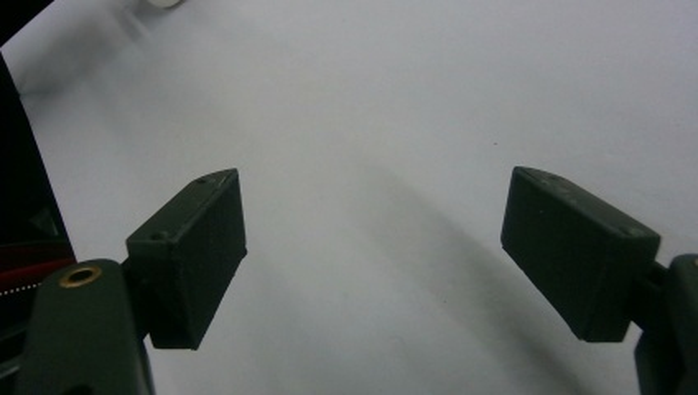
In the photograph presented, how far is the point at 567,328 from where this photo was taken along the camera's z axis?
11.2 cm

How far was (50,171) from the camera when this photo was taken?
0.873 ft

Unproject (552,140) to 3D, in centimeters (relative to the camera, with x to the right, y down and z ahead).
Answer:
(8.1, -2.3, 14.1)

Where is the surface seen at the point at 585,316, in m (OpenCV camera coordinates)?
(0.049, 0.024, 0.073)

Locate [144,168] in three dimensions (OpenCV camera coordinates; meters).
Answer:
(-0.130, -0.019, 0.226)

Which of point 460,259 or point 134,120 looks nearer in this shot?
point 460,259

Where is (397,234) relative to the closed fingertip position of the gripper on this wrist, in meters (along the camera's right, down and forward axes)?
(0.011, 0.007, 0.034)

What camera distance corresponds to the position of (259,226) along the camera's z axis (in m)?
0.173

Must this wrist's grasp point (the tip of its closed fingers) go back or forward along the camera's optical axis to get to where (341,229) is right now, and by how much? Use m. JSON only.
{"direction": "forward", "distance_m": 0.044}

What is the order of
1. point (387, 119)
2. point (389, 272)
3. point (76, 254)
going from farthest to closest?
point (76, 254) > point (387, 119) > point (389, 272)

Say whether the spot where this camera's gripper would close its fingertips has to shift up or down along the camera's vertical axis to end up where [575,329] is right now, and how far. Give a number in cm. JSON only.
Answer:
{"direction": "down", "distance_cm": 2.0}

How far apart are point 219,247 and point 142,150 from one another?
0.186 m

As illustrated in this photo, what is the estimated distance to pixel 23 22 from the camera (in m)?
0.446

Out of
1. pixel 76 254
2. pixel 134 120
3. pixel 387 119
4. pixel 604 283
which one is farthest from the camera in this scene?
pixel 134 120

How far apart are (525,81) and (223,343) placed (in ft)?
0.571

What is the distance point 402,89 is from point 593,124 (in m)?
0.084

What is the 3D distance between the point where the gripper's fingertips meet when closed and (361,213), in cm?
4.5

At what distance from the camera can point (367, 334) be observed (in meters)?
0.133

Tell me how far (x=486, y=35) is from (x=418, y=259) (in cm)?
11.8

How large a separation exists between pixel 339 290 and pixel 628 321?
95 millimetres

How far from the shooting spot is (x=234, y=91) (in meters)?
0.229

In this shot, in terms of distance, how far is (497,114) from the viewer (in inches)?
6.09

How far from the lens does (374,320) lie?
134 mm

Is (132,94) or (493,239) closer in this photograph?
(493,239)

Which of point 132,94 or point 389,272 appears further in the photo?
point 132,94

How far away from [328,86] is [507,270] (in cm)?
13.4

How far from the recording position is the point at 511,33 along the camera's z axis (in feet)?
0.560
